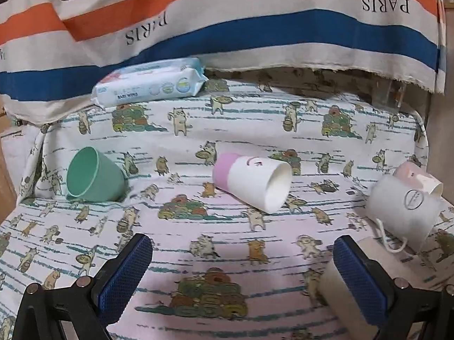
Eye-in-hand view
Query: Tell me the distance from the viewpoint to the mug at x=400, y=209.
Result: 22.6 cm
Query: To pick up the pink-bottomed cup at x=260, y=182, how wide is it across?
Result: 6.8 cm
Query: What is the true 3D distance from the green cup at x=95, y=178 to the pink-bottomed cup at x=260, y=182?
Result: 25.3 cm
